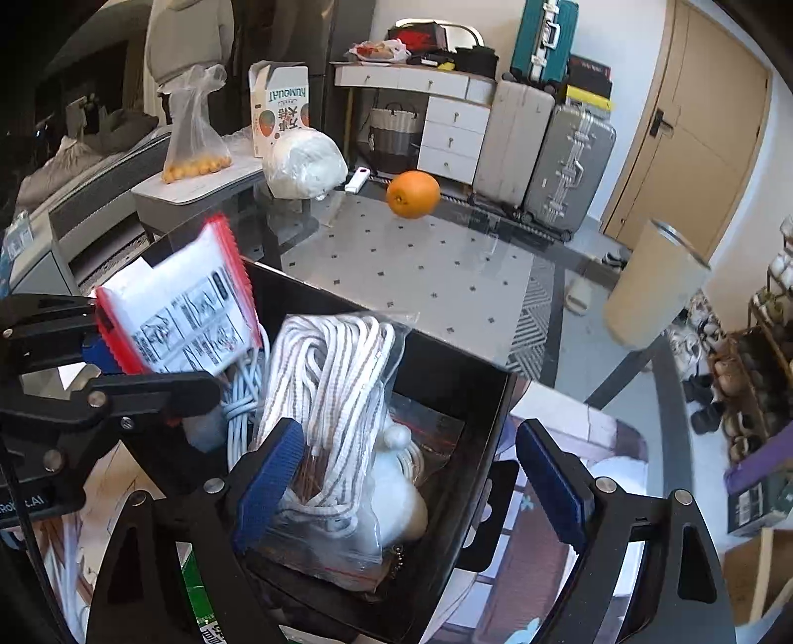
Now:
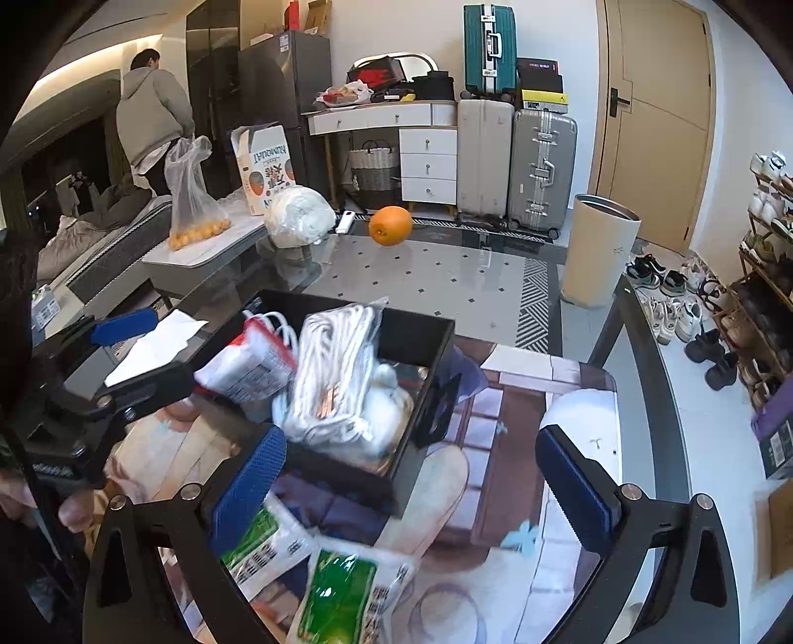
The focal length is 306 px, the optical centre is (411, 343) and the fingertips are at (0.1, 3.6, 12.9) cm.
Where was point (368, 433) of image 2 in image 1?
[369, 532]
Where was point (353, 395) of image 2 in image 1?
[352, 474]
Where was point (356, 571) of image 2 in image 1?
out of view
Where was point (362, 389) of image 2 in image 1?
[364, 462]
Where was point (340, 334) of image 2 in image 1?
[339, 362]
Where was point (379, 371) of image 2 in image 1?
[392, 435]
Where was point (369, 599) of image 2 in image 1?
out of view
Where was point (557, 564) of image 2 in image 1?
out of view
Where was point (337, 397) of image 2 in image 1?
[328, 474]
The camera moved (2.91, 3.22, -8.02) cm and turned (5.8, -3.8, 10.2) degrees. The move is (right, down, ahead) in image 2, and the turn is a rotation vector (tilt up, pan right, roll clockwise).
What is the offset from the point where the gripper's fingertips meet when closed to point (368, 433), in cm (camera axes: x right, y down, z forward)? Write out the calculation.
In image 1: (369, 532)
Lens distortion: too large to triangulate
Depth by eye ≈ 17.6 cm
Right of the camera ≈ -2.5 cm
Down from the camera ≈ 5.4 cm
Offset = (right, down, depth) - fingertips = (-2.5, 5.4, 17.6) - (0.1, 3.6, 12.9) = (-2.6, 1.8, 4.7) cm
Would the fingertips close on that exact spot? no
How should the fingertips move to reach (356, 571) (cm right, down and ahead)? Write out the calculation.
In image 1: out of view, so can't triangulate
Depth by eye ≈ 14.4 cm
Right of the camera ≈ -3.3 cm
Down from the camera ≈ 13.8 cm
Offset = (right, down, depth) - fingertips = (-3.3, 13.8, 14.4) - (0.1, 3.6, 12.9) = (-3.4, 10.2, 1.5) cm
Would the fingertips close on that exact spot? no
